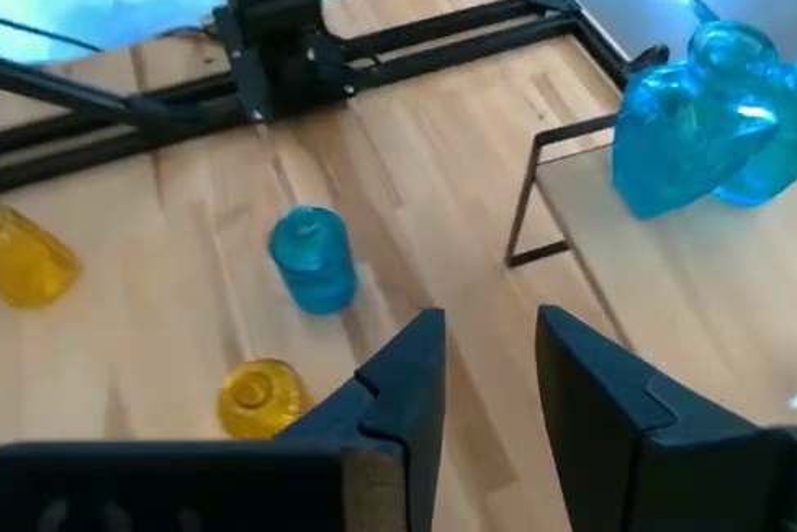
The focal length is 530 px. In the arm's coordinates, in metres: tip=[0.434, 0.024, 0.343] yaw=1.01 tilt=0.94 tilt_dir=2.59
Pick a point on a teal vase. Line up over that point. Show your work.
Teal vase: pixel (696, 115)
Going straight down, the gripper lands at: (459, 515)
Offset right in the picture ≈ 0.129 m
Offset up in the picture ≈ 0.172 m
Picture right, in the arm's axes = (cos(yaw), sin(yaw)) = (cos(1.01), sin(1.01)) = (0.532, 0.847)
Picture up, in the arm's axes = (-sin(yaw), cos(yaw)) = (-0.847, 0.532)
Move = offset right × picture right + offset up × picture up = 0.129 × (0.532, 0.847) + 0.172 × (-0.847, 0.532) = (-0.077, 0.201) m
New position = tip + move = (0.434, 0.024) + (-0.077, 0.201) = (0.357, 0.225) m
Length of the move = √((-0.077)² + 0.201²) = 0.215 m
Lined up before the move (within 0.02 m)? 0.215 ≥ 0.02, so no
